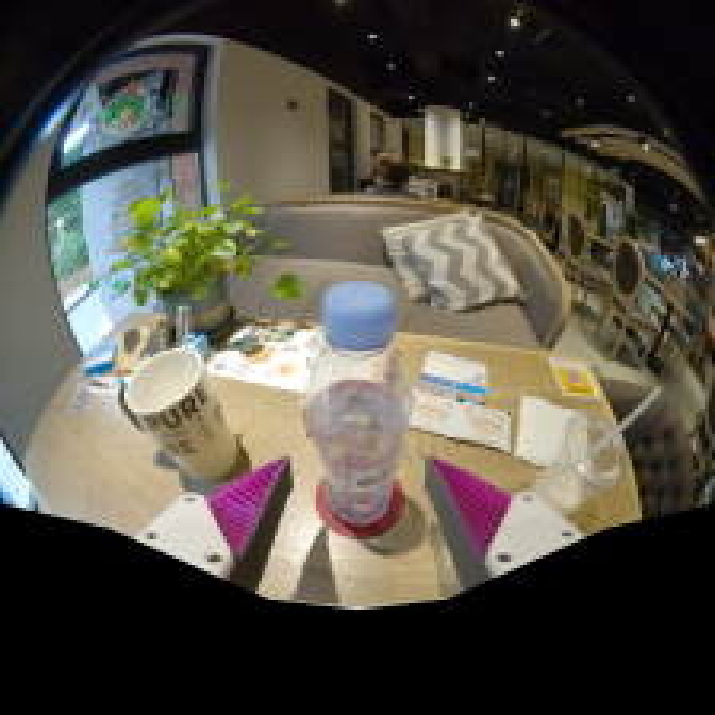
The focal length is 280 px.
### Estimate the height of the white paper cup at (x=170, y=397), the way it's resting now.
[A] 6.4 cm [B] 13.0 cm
[B] 13.0 cm

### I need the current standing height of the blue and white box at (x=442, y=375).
2.5 cm

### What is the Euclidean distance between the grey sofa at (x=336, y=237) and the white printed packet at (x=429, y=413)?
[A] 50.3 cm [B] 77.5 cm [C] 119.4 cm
[C] 119.4 cm

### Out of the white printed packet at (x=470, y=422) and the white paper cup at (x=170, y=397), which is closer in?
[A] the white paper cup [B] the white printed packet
[A] the white paper cup

